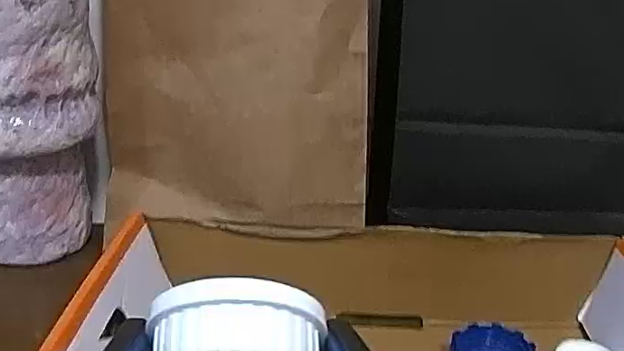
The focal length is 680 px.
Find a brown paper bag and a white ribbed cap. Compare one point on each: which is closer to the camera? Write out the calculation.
Brown paper bag: pixel (234, 21), depth ≈ 48.6 cm
White ribbed cap: pixel (230, 339), depth ≈ 12.8 cm
Depths: 12.8 < 48.6
Closer to the camera: white ribbed cap
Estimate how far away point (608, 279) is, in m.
0.398
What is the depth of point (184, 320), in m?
0.133
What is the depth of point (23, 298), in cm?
46.3
